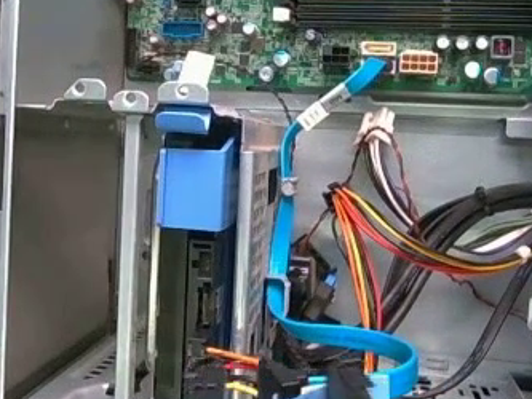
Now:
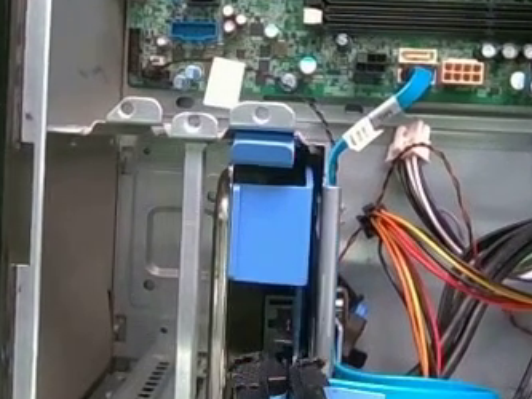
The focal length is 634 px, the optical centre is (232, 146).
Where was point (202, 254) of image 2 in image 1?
[142, 207]
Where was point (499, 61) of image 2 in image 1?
[455, 52]
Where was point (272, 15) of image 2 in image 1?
[251, 14]
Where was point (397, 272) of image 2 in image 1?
[344, 240]
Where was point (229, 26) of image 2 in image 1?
[211, 24]
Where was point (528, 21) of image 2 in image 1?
[480, 15]
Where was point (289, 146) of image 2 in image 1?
[205, 116]
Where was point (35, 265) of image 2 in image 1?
[6, 211]
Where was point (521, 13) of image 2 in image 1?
[474, 8]
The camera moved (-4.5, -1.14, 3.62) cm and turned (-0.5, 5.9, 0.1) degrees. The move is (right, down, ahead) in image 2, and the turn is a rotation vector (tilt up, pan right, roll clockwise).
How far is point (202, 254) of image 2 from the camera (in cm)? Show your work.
In image 1: (142, 207)
Lens distortion: small
Without the rotation = (142, 207) rotated by (0.5, -5.9, -0.1) degrees = (74, 203)
Parallax in x = 74 - 202 = -128 px
Pixels from centre = 74 - 232 = -158 px
Depth = (focal length * move right - pixels from centre * move ahead) / parallax = (634 * (-4.5) - (-158) * 3.62) / (-128) = (-2853 - (-571.96)) / (-128) = -2281.04 / (-128) = 17.8 cm
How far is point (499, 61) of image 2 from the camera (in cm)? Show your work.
In image 1: (455, 52)
Lens distortion: small
Without the rotation = (455, 52) rotated by (0.5, -5.9, -0.1) degrees = (384, 49)
Parallax in x = 384 - 499 = -115 px
Pixels from centre = 384 - 232 = 152 px
Depth = (focal length * move right - pixels from centre * move ahead) / parallax = (634 * (-4.5) - 152 * 3.62) / (-115) = (-2853 - 550.24) / (-115) = -3403.24 / (-115) = 29.6 cm
